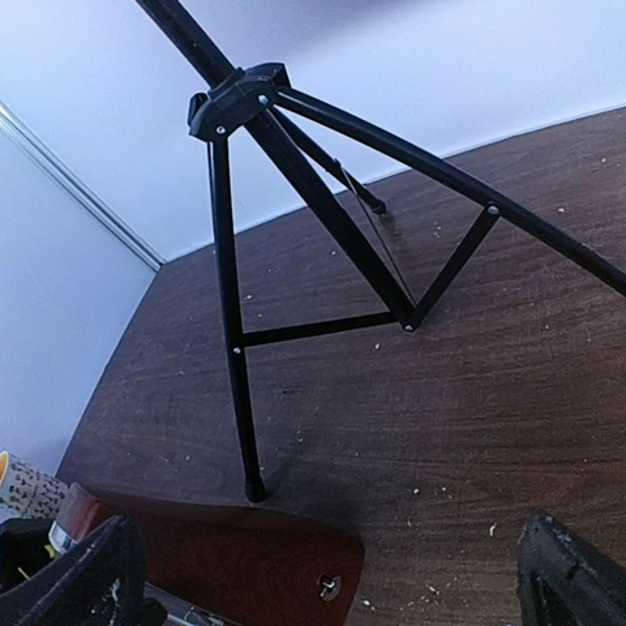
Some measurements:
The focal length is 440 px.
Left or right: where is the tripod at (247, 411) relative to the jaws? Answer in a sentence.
The tripod at (247, 411) is positioned to the gripper's left.
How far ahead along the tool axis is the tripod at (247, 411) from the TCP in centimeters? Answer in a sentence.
Ignoring sideways offset, the tripod at (247, 411) is ahead of the fingertips along the approach axis by 21.0 centimetres.
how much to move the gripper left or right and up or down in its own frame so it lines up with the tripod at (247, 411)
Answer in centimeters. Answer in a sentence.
The sideways and vertical offset from the gripper's axis to the tripod at (247, 411) is 6.0 centimetres to the left and 11.7 centimetres down.
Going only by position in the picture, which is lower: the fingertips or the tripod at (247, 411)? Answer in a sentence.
In the picture, the fingertips appear lower than the tripod at (247, 411).
